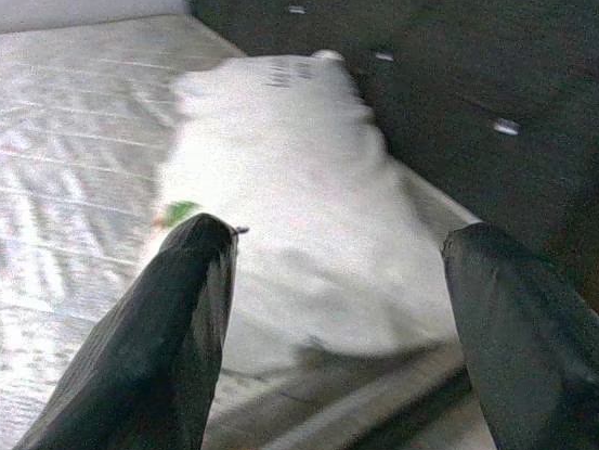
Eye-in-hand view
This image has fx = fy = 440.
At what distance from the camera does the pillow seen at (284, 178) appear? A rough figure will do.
About 0.50 m from the camera.

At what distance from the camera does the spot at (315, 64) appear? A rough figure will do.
About 0.76 m from the camera.

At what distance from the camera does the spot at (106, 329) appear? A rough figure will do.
About 0.06 m from the camera.

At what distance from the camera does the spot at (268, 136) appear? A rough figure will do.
About 0.56 m from the camera.

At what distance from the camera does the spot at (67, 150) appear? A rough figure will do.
About 0.81 m from the camera.

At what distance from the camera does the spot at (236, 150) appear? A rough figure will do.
About 0.55 m from the camera.

